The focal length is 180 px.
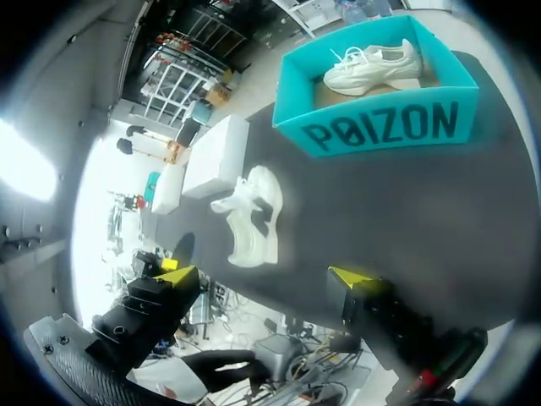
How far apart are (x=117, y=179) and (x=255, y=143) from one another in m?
4.297

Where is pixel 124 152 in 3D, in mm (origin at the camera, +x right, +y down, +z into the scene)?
(-3435, -1255, 3237)

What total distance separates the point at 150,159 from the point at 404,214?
4.890 m

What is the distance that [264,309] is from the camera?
1369mm

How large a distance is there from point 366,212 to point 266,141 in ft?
1.356

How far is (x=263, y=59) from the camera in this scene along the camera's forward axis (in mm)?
2454

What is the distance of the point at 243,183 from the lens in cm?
48.9

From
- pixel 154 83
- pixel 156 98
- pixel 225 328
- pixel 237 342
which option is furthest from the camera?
pixel 156 98

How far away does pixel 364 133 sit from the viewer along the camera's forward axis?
11.08 inches

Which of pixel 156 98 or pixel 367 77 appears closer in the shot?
pixel 367 77

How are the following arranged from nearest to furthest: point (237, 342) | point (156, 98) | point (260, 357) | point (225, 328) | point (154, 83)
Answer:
point (260, 357) < point (237, 342) < point (225, 328) < point (154, 83) < point (156, 98)

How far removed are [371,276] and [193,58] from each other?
3.696 metres

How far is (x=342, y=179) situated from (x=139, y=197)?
4.248 meters

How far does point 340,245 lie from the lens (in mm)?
348

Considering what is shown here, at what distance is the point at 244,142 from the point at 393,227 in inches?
23.38

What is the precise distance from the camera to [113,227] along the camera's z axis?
47.89 inches

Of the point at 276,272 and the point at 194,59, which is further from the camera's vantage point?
the point at 194,59

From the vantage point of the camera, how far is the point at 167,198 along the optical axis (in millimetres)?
1130

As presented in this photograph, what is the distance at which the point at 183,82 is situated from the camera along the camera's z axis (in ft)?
9.993

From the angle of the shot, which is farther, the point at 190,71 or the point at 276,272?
the point at 190,71

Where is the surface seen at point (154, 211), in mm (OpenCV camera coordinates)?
(-920, 65, 1279)

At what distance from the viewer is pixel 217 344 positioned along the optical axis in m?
1.720

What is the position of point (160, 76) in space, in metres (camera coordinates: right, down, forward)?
(-2.435, -2.956, 2.811)
